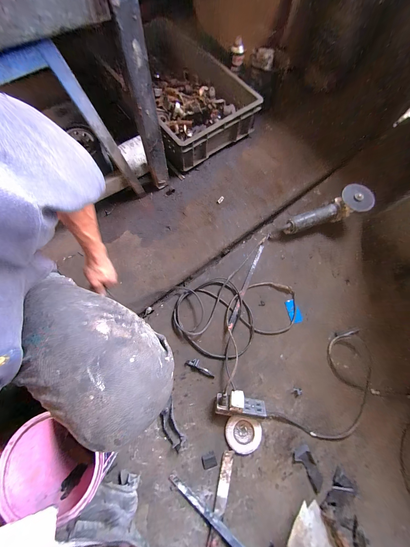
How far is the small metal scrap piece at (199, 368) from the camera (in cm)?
51.8
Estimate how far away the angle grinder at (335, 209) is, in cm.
61.6
